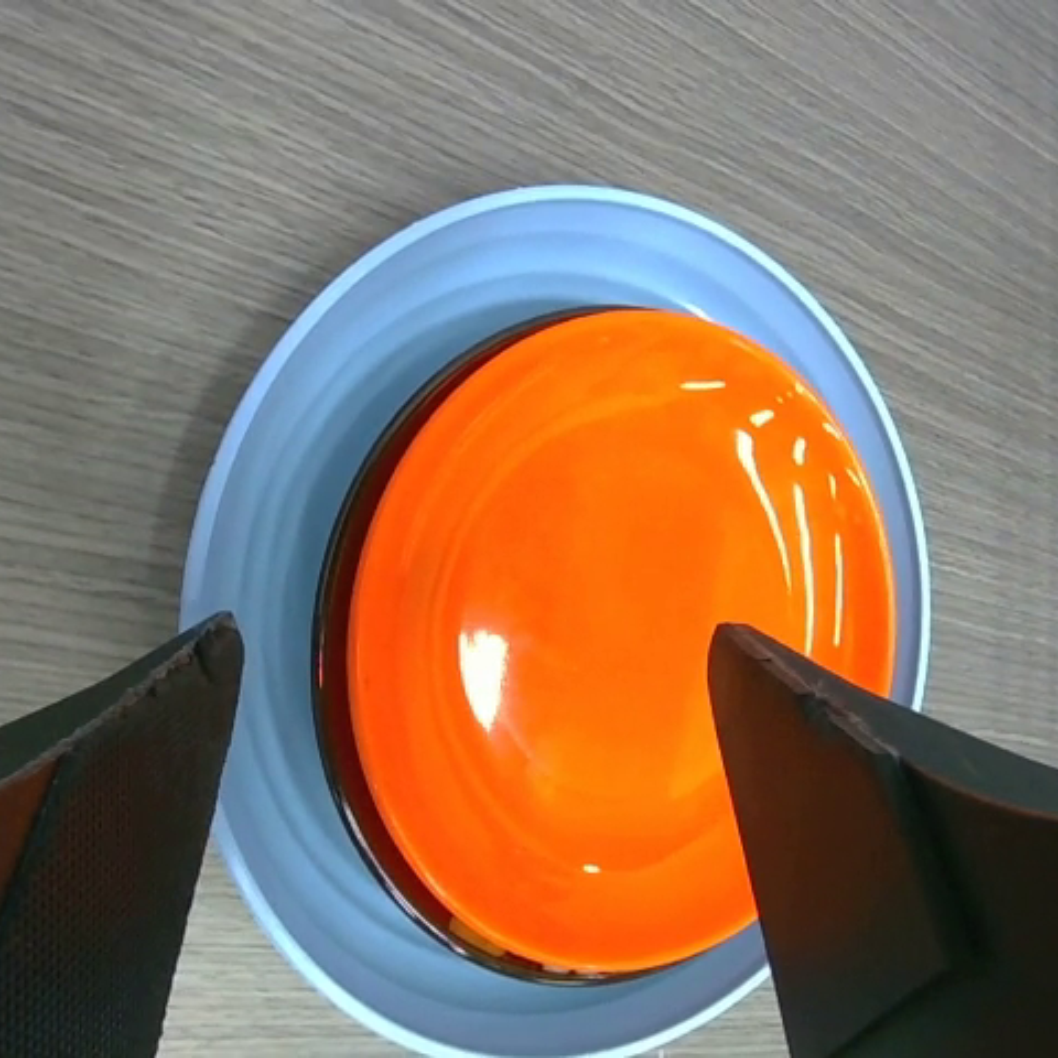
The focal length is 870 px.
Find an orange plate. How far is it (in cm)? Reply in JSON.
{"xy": [635, 483], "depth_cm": 20.8}
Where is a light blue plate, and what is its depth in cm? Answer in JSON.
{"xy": [492, 263], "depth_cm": 19.3}
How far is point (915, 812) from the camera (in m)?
0.080
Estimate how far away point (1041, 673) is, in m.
0.310
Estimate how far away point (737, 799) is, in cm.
13.5
